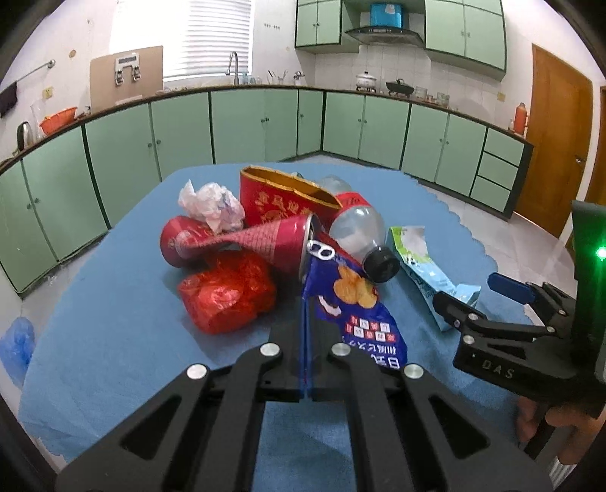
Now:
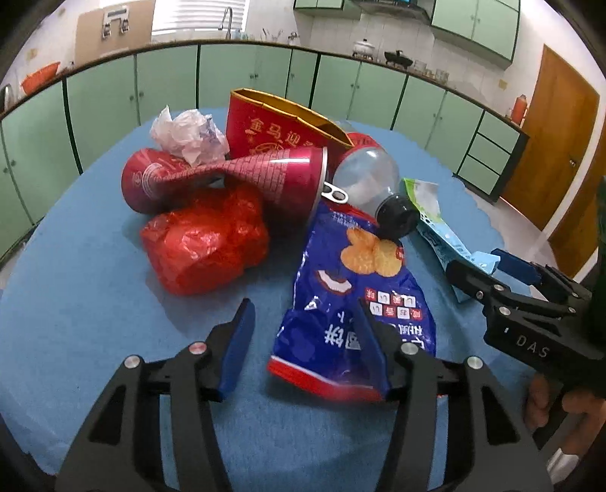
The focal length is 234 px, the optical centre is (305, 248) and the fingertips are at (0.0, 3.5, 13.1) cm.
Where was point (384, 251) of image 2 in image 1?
[364, 287]
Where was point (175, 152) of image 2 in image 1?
[201, 218]
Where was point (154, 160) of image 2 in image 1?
[184, 228]
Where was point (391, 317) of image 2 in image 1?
[370, 339]
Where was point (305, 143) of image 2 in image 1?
[303, 210]
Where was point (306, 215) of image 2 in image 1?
[297, 272]
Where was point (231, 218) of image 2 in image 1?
[245, 278]
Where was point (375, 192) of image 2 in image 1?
[363, 244]
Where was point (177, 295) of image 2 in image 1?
[208, 334]
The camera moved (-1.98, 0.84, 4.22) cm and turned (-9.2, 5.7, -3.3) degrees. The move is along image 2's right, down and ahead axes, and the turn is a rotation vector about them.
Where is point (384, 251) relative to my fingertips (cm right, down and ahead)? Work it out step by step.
Same point in image 1: (364, 287)
Lens distortion: small
Corrected for the turn = (364, 287) rotated by (9.2, -5.7, 3.3) degrees = (338, 251)
Parallax in x = 338 - 384 = -46 px
Pixels from centre = 338 - 305 = 33 px
Depth = (focal length * move right - pixels from centre * move ahead) / parallax = (234 * (-1.98) - 33 * 4.22) / (-46) = (-463.32 - 139.26) / (-46) = -602.58 / (-46) = 13.1 cm
Right of the camera ≈ 4.6 cm
Down from the camera ≈ 0.2 cm
From the fingertips = (right, down, depth) - fingertips = (4.6, 0.2, 13.1) - (0.0, 3.5, 13.1) = (4.6, -3.3, 0.0) cm
Would the fingertips close on that exact spot? no
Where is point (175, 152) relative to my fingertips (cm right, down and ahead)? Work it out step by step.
Same point in image 1: (201, 218)
Lens distortion: too large to triangulate
Estimated depth ≈ 14.1 cm
Right of the camera ≈ -9.5 cm
Down from the camera ≈ -7.0 cm
From the fingertips = (right, down, depth) - fingertips = (-9.5, -7.0, 14.1) - (0.0, 3.5, 13.1) = (-9.5, -10.5, 1.0) cm
Would the fingertips close on that exact spot? no
